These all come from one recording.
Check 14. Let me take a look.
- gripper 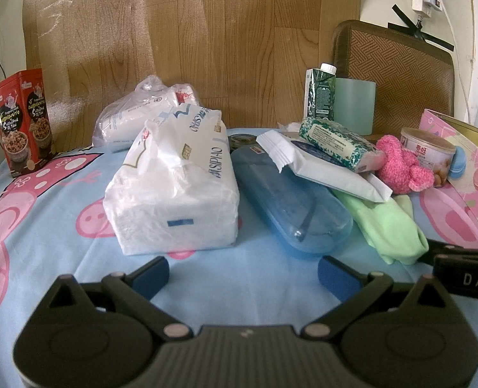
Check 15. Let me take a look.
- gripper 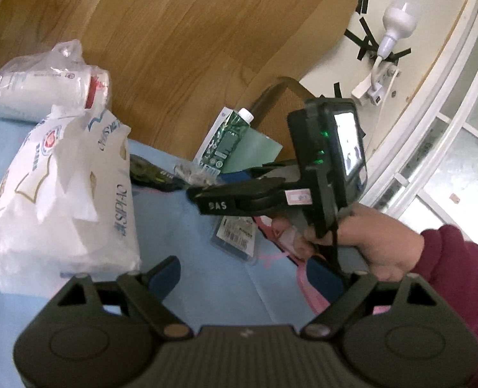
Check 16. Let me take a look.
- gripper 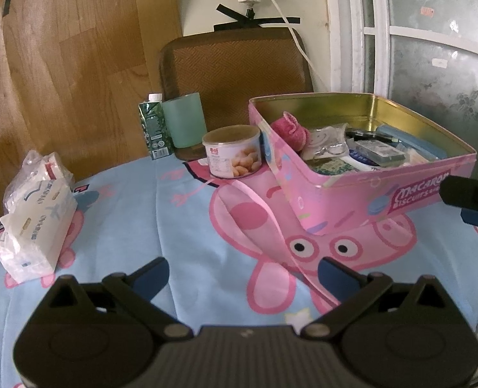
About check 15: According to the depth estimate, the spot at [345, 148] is 16.8 cm from the camera.
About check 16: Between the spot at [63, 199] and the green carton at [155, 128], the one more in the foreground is the spot at [63, 199].
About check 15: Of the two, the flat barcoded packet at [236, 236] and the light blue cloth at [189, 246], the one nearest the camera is the light blue cloth.
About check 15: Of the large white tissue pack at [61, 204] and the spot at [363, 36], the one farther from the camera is the spot at [363, 36].
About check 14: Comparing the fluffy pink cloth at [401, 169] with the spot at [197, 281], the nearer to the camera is the spot at [197, 281].
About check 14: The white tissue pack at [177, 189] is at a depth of 13.0 cm.
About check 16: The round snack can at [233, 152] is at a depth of 30.5 cm.
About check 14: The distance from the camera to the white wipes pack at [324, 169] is 15.8 cm.
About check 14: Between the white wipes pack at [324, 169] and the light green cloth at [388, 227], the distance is 6.4 cm.
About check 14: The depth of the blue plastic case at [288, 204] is 15.3 cm.
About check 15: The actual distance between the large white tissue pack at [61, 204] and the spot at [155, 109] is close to 35.0 cm.
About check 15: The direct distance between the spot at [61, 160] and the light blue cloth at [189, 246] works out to 14.6 cm.
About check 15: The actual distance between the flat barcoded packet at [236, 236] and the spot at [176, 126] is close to 25.8 cm.
